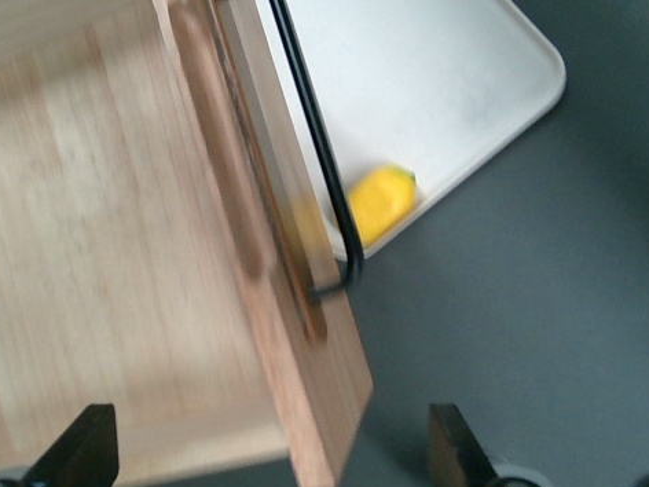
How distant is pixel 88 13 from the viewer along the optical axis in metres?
0.30

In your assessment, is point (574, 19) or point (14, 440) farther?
point (574, 19)

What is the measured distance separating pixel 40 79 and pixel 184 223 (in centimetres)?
13.8

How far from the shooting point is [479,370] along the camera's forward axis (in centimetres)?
50.1

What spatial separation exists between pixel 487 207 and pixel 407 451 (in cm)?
24.8

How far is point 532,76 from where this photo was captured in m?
0.47

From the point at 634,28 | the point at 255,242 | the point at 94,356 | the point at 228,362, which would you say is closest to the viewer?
the point at 255,242

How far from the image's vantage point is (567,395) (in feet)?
1.59

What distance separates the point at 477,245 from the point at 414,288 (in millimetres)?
70

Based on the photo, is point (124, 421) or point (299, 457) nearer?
point (299, 457)

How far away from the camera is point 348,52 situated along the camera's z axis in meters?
0.50

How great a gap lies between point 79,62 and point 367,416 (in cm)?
40.3

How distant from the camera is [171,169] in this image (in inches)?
12.33

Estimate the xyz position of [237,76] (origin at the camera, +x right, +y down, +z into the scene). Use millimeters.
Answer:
(-37, -71, 221)

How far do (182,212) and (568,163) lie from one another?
34.1 centimetres

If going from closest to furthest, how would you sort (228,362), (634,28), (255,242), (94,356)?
(255,242)
(228,362)
(94,356)
(634,28)

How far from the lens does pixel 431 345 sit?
1.672 ft

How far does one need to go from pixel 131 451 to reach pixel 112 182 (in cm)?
15.9

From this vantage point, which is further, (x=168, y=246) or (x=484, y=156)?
(x=484, y=156)

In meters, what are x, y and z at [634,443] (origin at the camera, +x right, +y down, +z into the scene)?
(0.271, 0.175, 0.476)

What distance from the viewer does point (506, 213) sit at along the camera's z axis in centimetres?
48.5

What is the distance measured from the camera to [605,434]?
1.576 feet

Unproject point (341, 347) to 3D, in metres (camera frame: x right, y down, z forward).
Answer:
(0.009, 0.056, 0.290)
